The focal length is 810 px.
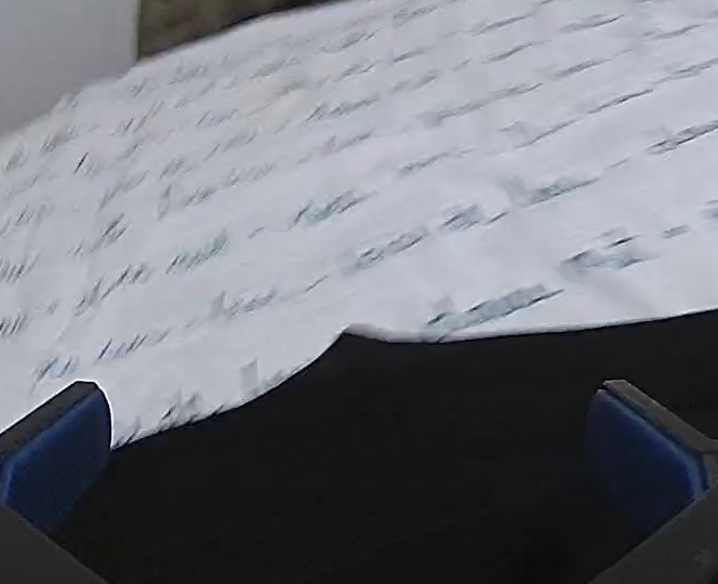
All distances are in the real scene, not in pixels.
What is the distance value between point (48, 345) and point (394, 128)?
0.758 feet

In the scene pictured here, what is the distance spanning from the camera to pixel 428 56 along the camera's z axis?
0.552 meters

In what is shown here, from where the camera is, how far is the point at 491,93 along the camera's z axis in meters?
0.470

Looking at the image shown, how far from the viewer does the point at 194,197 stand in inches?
18.48

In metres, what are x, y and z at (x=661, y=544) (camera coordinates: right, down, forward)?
(0.030, 0.026, 0.075)

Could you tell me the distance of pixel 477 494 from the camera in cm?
21.6

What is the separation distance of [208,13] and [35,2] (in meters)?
0.251

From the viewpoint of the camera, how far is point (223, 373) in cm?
31.5

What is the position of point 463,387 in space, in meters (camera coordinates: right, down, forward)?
(0.032, 0.030, 0.247)

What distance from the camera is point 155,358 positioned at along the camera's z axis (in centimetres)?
33.9

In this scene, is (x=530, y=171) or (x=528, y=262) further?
(x=530, y=171)

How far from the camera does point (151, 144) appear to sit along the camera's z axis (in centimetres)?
57.1

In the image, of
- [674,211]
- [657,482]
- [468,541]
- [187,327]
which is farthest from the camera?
[187,327]

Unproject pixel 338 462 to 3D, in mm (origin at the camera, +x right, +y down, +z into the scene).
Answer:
(-6, 51, 239)

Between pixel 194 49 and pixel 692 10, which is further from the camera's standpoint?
pixel 194 49

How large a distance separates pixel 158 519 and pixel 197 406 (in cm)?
6.7

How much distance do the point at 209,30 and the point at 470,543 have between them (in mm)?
974

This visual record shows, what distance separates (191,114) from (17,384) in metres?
0.302

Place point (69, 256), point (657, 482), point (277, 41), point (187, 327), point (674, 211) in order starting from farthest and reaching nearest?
1. point (277, 41)
2. point (69, 256)
3. point (187, 327)
4. point (674, 211)
5. point (657, 482)

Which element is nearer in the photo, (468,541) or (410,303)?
(468,541)

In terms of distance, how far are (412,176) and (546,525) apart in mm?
238

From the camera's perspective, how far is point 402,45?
1.928ft

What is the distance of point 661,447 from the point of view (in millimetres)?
113
